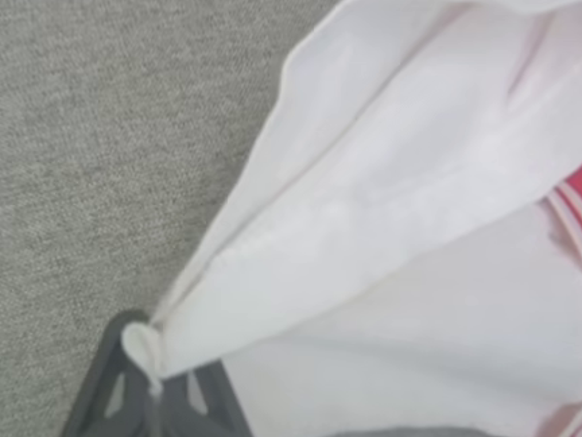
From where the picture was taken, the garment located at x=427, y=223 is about 128 mm away.
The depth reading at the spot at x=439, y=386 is 155 mm.
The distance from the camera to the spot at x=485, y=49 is 134 mm.
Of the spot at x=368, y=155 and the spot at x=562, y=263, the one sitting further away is the spot at x=562, y=263.
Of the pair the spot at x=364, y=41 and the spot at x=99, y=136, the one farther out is the spot at x=99, y=136.
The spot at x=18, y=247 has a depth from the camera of 147 mm.
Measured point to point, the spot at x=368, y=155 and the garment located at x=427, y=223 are 17 mm apart.
